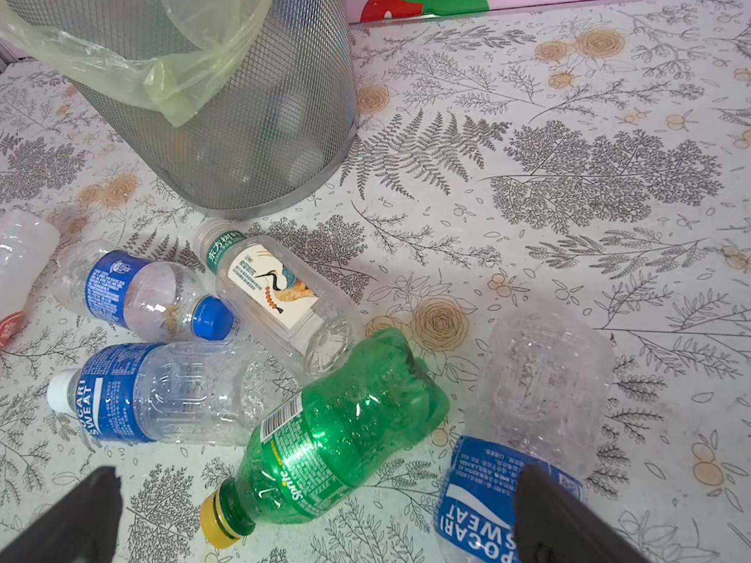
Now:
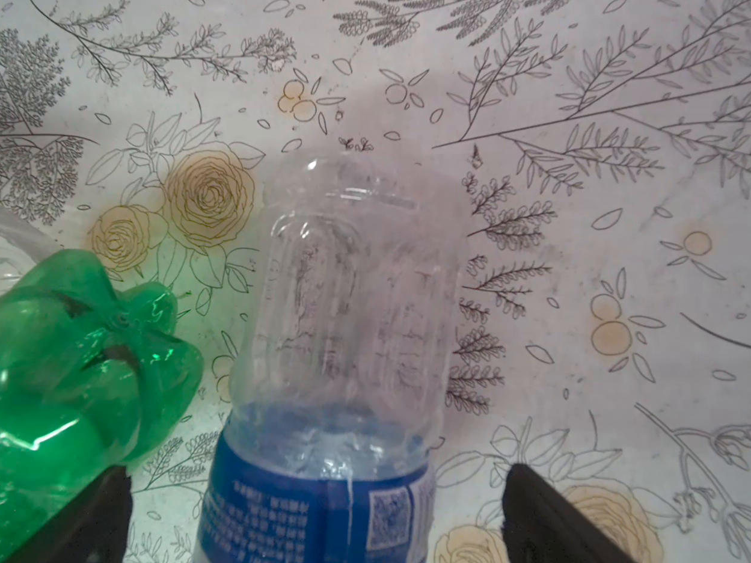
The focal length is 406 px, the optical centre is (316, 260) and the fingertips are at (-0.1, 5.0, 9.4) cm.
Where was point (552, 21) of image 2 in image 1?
[663, 277]
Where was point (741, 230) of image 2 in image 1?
out of view
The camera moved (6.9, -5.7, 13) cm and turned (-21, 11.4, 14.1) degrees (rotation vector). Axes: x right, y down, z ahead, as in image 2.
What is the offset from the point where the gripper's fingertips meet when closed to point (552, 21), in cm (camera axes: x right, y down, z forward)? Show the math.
In image 1: (663, 277)
Lens distortion: small, but non-square pixels can throw off triangulation
Depth by eye ≈ 15.4 cm
Right of the camera ≈ 9.0 cm
Down from the camera ≈ -8.5 cm
From the fingertips = (right, down, depth) - fingertips = (9.0, -8.5, 15.4) - (-0.1, 5.0, 9.4) = (9.1, -13.5, 6.0) cm
Would closing now pinch that exact spot? no
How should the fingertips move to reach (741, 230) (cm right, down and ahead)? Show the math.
In image 1: out of view, so can't triangulate
Depth by eye ≈ 13.8 cm
Right of the camera = (x - centre x) · depth / focal length = (741 - 316) · 13.8 / 406 = 14.4 cm
Down from the camera = (y - centre y) · depth / focal length = (230 - 260) · 13.8 / 406 = -1.0 cm
From the fingertips = (right, down, depth) - fingertips = (14.4, -1.0, 13.8) - (-0.1, 5.0, 9.4) = (14.5, -6.0, 4.4) cm
Would closing now pinch that exact spot? no
